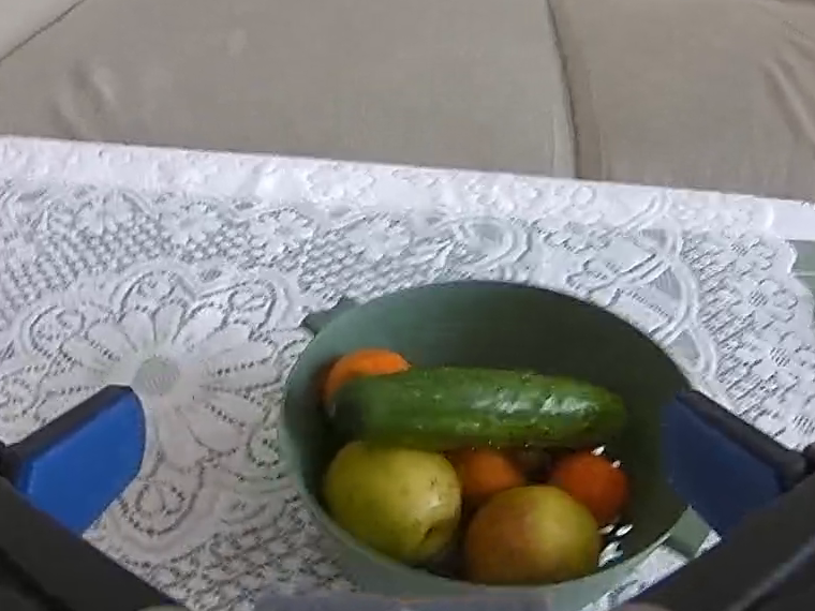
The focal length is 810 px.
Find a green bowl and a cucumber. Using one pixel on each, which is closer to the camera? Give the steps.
Green bowl: pixel (472, 303), depth ≈ 43.8 cm
Cucumber: pixel (483, 411), depth ≈ 36.0 cm
Comparison: 36.0 < 43.8
Closer to the camera: cucumber
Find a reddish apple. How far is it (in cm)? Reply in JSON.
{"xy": [531, 534], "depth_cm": 32.3}
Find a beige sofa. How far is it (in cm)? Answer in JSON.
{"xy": [311, 41], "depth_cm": 95.0}
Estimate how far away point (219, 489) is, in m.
0.41
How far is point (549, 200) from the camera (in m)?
0.67
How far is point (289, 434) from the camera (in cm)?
35.0
